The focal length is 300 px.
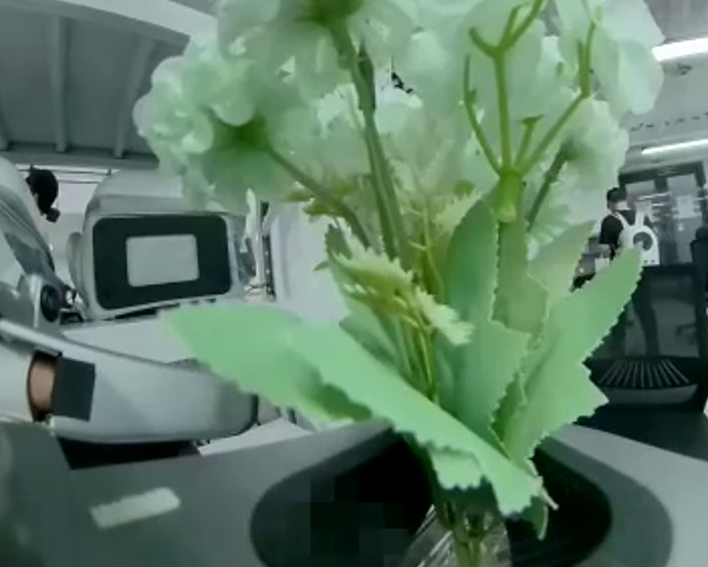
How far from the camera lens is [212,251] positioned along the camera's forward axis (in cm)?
57.4

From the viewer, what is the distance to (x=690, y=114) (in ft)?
6.626

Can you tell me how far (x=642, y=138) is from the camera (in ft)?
9.013

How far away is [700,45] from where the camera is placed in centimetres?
78.5

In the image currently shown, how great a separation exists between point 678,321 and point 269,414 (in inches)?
57.29

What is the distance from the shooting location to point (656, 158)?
9.249ft

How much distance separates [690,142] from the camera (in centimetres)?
220.7

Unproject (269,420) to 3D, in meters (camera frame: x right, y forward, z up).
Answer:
(-0.310, 1.070, -0.466)

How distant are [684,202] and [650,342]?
4.498 m

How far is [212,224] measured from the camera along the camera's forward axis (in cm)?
57.4

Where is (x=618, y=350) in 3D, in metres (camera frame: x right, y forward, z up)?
(0.882, 0.774, -0.255)

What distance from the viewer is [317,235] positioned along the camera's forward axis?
105.3 centimetres

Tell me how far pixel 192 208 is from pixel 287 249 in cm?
52.0

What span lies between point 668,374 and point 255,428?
54.99 inches

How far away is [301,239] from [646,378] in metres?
1.263

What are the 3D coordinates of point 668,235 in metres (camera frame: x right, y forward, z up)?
(4.589, 2.895, 0.711)

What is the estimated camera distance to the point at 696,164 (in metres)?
2.399
